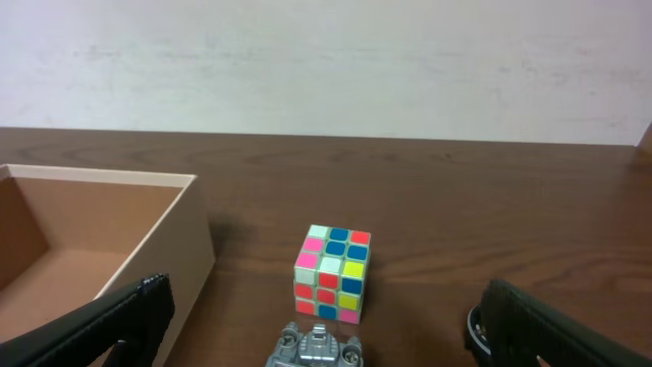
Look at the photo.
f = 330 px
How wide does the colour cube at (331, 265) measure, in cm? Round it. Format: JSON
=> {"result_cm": 6}
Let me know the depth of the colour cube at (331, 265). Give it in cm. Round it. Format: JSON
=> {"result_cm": 26}
